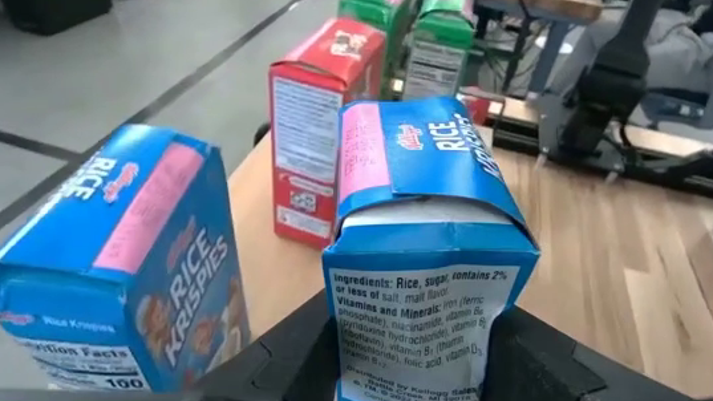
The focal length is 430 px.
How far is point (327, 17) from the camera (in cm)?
334.3
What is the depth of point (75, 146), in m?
1.873
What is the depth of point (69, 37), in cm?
261.3
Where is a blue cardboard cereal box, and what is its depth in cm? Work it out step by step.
Pixel: (422, 276)
Endpoints: (325, 282), (526, 282)
Span in pixels = 526 - 325 = 201 px
Actual span ≈ 3.8 cm
Distance = focal length · actual span / span in pixels = 430 · 3.8 / 201 = 8.1 cm
